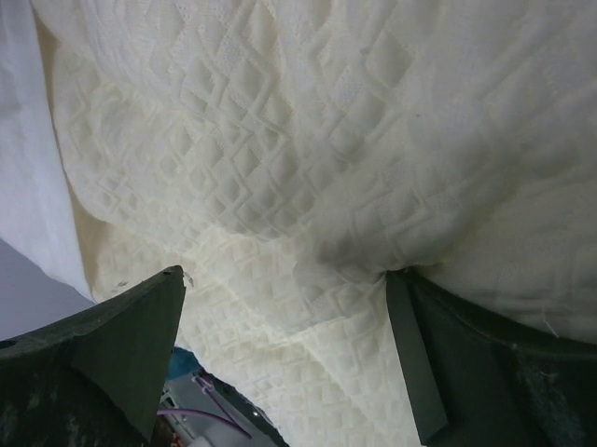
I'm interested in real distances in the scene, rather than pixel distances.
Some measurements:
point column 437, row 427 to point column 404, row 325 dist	35 millimetres.
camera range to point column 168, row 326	128 millimetres.
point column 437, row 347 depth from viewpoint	94 millimetres.
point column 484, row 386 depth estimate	71 millimetres.
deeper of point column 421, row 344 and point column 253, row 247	Point column 253, row 247.
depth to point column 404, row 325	124 millimetres.
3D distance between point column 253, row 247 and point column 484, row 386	108 millimetres.
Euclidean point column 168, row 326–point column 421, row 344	84 millimetres.
